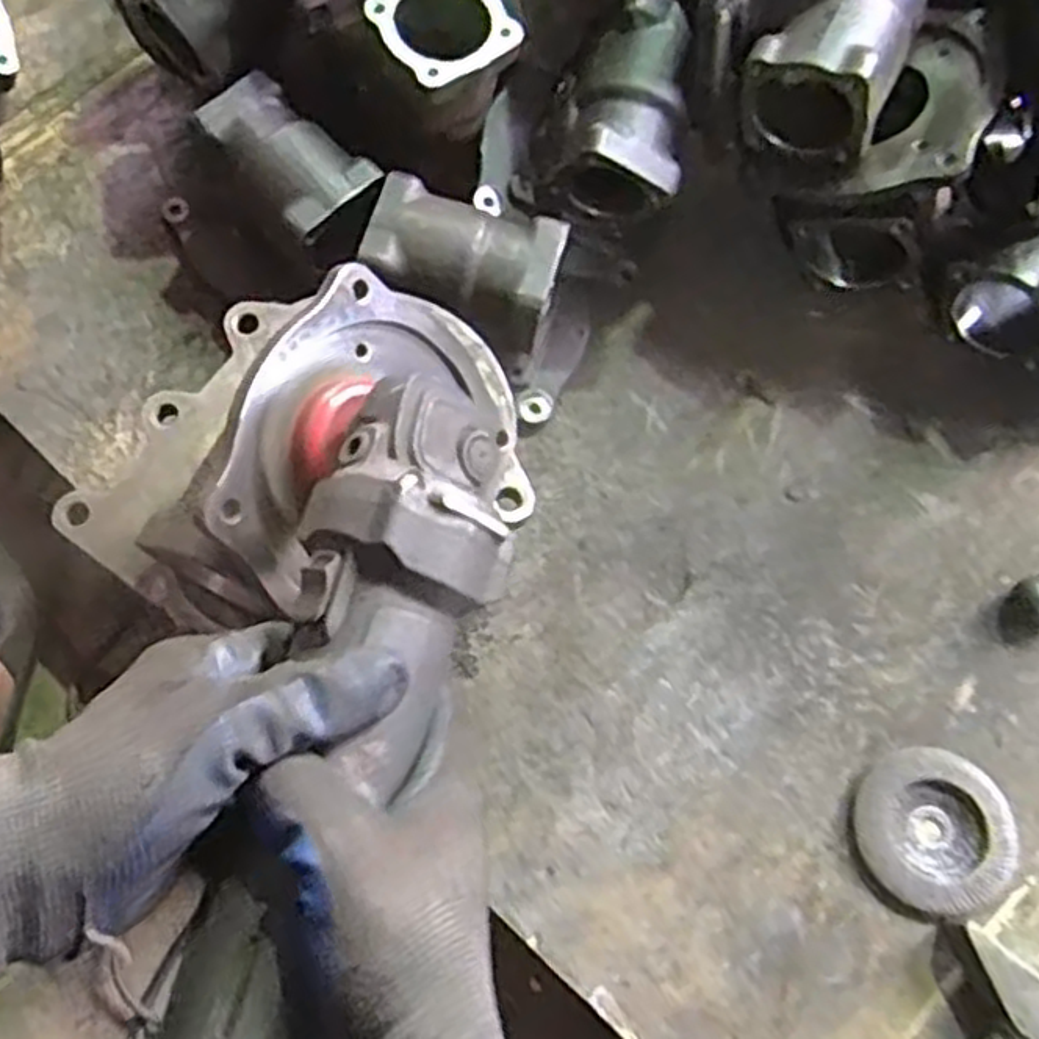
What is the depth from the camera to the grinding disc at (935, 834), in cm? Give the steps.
Edge pixels: (936, 746), (936, 920)
Real span parallel to the image plane ~ 10.7 cm
Span in pixels = 920 - 746 = 174 px
Focal length ~ 1020 px
Depth = focal length * real span / span in pixels = 1020 * 10.7 / 174 = 62.7 cm
